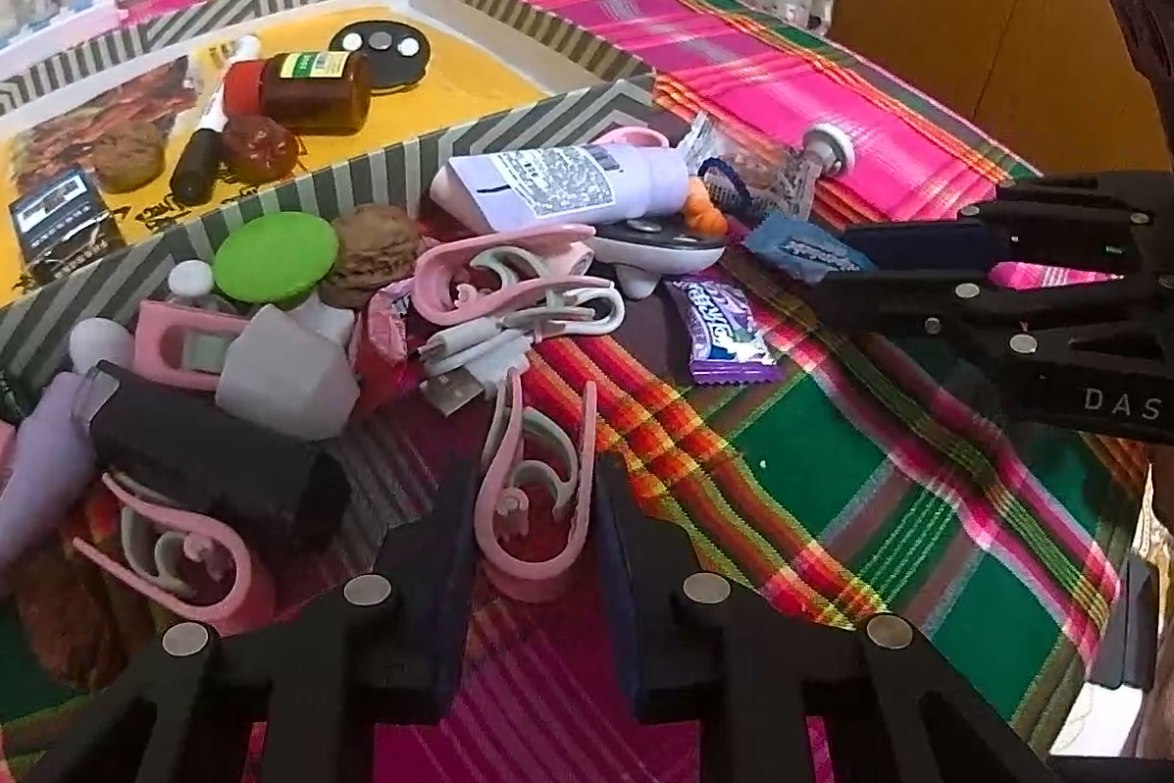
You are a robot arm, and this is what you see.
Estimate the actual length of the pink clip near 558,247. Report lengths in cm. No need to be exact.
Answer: 5 cm
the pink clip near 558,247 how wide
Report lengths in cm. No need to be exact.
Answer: 2 cm
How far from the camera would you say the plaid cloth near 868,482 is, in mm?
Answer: 136 mm
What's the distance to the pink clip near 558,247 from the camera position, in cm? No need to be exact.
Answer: 15 cm
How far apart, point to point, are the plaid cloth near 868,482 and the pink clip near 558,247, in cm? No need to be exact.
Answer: 10 cm
